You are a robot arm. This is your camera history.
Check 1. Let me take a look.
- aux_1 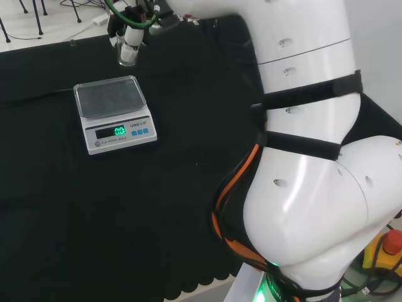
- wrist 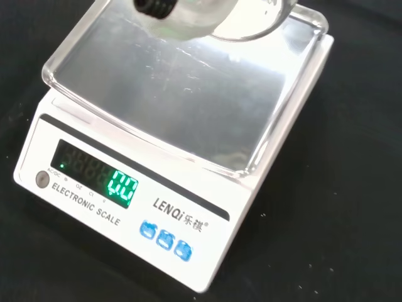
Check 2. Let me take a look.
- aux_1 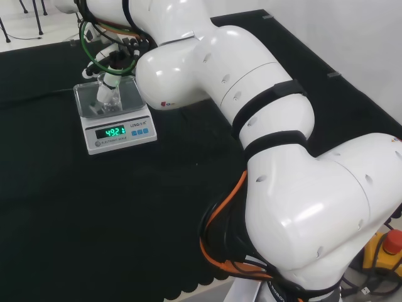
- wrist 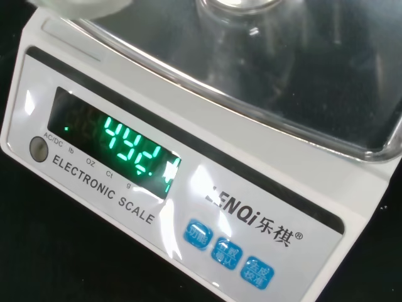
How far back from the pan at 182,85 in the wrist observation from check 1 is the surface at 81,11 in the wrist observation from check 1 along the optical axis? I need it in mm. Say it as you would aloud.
one hundred eighteen millimetres

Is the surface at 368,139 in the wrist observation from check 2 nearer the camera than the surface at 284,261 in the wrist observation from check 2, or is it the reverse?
the surface at 368,139 in the wrist observation from check 2

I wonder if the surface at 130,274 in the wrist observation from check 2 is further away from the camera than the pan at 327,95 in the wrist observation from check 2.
yes

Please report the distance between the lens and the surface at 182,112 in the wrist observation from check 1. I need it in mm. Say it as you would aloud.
two hundred ninety-two millimetres

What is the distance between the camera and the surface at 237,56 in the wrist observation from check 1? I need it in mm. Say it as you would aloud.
three hundred six millimetres

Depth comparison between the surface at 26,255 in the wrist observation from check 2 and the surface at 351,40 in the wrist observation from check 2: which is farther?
the surface at 26,255 in the wrist observation from check 2

